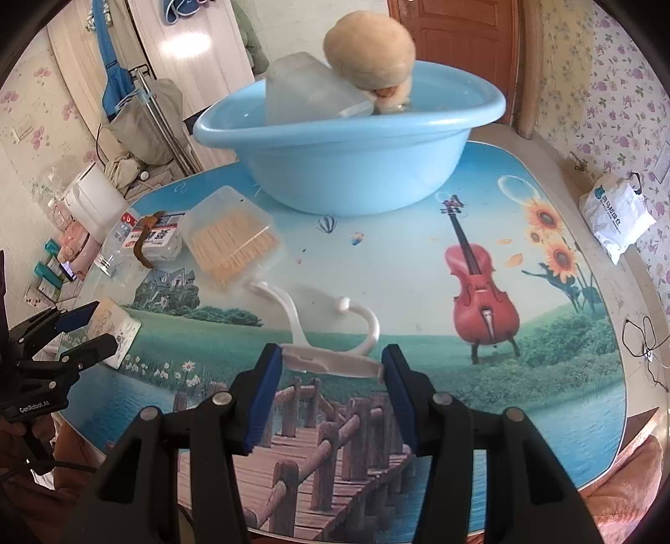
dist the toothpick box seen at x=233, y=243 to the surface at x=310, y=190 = 6.1 cm
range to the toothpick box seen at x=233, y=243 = 15.8 cm
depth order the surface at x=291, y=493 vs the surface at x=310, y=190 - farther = The surface at x=310, y=190
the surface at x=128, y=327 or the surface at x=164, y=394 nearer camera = The surface at x=164, y=394
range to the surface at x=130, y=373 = 14.9 cm
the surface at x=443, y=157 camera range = 14.3 cm
